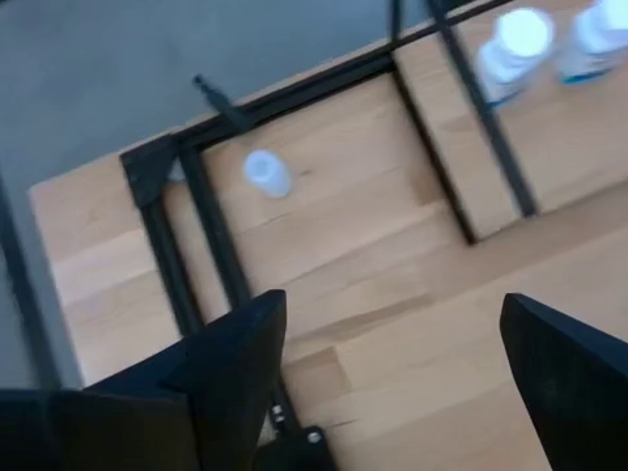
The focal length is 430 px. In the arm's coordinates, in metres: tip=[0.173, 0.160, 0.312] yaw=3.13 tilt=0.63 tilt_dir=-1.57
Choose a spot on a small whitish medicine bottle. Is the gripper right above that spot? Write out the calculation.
Small whitish medicine bottle: pixel (512, 54)
Where the gripper would land: (370, 348)
Offset right in the image ≈ 0.103 m
Offset up in the image ≈ 0.204 m
Image right, in the arm's axes = (cos(yaw), sin(yaw)) = (cos(3.13), sin(3.13)) = (-1.000, 0.012)
Image up, in the arm's axes = (-sin(yaw), cos(yaw)) = (-0.012, -1.000)
Move = offset right × image right + offset up × image up = 0.103 × (-1.000, 0.012) + 0.204 × (-0.012, -1.000) = (-0.105, -0.203) m
Target = tip + move = (0.173, 0.160) + (-0.105, -0.203) = (0.068, -0.043) m
Distance to move = √((-0.105)² + (-0.203)²) = 0.229 m
Lined up (within 0.02 m)? 0.229 ≥ 0.02, so no
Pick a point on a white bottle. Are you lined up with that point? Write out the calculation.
White bottle: pixel (264, 169)
Where the gripper would land: (370, 348)
Offset right in the image ≈ -0.098 m
Offset up in the image ≈ 0.158 m
Image right, in the arm's axes = (cos(yaw), sin(yaw)) = (cos(3.13), sin(3.13)) = (-1.000, 0.012)
Image up, in the arm's axes = (-sin(yaw), cos(yaw)) = (-0.012, -1.000)
Move = offset right × image right + offset up × image up = -0.098 × (-1.000, 0.012) + 0.158 × (-0.012, -1.000) = (0.096, -0.159) m
Target = tip + move = (0.173, 0.160) + (0.096, -0.159) = (0.269, 0.001) m
Distance to move = √(0.096² + (-0.159)²) = 0.186 m
Lined up (within 0.02 m)? 0.186 ≥ 0.02, so no
